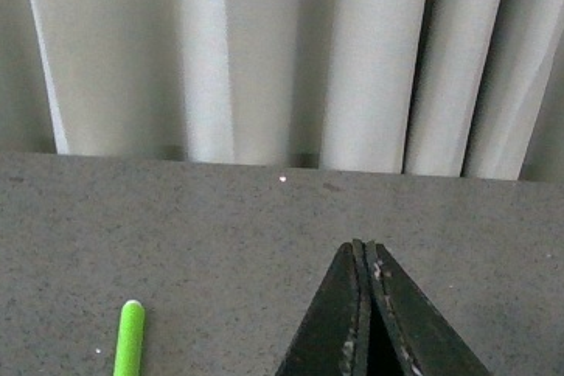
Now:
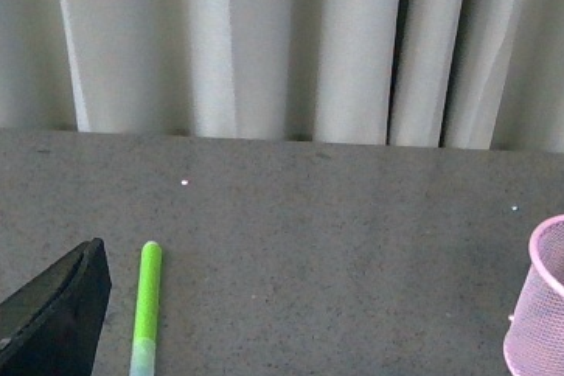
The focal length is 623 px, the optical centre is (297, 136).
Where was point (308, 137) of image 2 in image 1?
[314, 163]
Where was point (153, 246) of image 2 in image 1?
[134, 306]
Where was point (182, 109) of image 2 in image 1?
[174, 128]
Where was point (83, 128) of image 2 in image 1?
[61, 150]
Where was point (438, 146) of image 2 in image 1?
[461, 176]
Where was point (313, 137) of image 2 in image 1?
[320, 163]
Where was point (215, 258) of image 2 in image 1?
[206, 320]
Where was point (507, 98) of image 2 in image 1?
[539, 123]
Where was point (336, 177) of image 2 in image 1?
[346, 214]
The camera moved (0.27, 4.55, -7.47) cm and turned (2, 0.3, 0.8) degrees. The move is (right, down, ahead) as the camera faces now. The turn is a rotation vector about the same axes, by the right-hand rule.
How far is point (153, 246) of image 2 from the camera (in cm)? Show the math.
In image 1: (134, 306)
Lens distortion: small
Corrected for the turn = (134, 306) rotated by (-2, -0.3, -0.8) degrees = (131, 332)
Disparity in y = 332 − 246 = 86 px
Pixels from centre = 332 − 136 = 196 px
Depth = (focal length × move down − pixels from centre × move ahead) / disparity = (623 × 4.55 − 196 × (-7.47)) / 86 = (2834.65 − (-1464.12)) / 86 = 4298.77 / 86 = 50.0 cm
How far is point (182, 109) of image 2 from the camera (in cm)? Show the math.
In image 1: (174, 128)
Lens distortion: small
Corrected for the turn = (174, 128) rotated by (-2, -0.3, -0.8) degrees = (171, 151)
Disparity in y = 151 − 109 = 42 px
Pixels from centre = 151 − 136 = 15 px
Depth = (focal length × move down − pixels from centre × move ahead) / disparity = (623 × 4.55 − 15 × (-7.47)) / 42 = (2834.65 − (-112.05)) / 42 = 2946.7 / 42 = 70.2 cm
